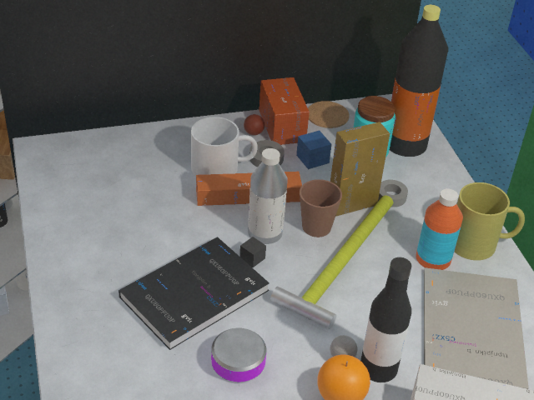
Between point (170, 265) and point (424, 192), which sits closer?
point (170, 265)

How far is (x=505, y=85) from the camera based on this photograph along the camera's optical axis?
3.572m

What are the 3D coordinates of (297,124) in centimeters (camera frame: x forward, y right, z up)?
(182.4, 6.0, 15.0)

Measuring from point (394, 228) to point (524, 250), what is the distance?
0.741 m

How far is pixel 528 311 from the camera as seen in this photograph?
5.081 feet

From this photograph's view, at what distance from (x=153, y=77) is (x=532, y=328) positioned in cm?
90.1

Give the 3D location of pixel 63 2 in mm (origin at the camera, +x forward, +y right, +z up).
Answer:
(1732, -383, 372)

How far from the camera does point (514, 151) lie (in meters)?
3.263

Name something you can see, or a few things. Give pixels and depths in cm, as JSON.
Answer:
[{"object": "ball", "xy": [344, 346], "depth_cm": 141.9}]

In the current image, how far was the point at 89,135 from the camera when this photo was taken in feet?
6.035

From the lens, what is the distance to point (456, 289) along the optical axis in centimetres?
156.4

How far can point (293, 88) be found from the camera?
6.117ft

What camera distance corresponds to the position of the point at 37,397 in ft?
7.794

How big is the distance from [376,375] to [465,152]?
1.956 metres

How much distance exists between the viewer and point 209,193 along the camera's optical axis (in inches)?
66.26

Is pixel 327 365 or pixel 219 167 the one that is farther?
pixel 219 167

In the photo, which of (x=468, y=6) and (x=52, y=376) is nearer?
(x=52, y=376)

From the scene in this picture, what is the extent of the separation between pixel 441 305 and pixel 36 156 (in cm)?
82.3
